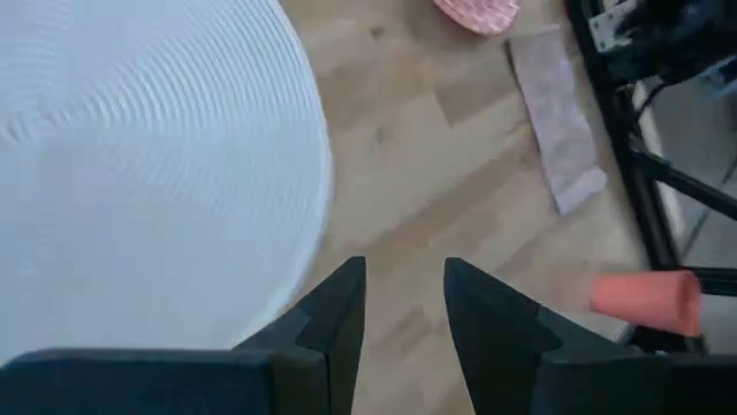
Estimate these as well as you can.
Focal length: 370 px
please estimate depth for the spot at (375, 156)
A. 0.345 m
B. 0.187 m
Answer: A. 0.345 m
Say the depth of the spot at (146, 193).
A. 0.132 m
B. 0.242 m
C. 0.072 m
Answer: B. 0.242 m
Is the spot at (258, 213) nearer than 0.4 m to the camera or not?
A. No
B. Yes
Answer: B. Yes
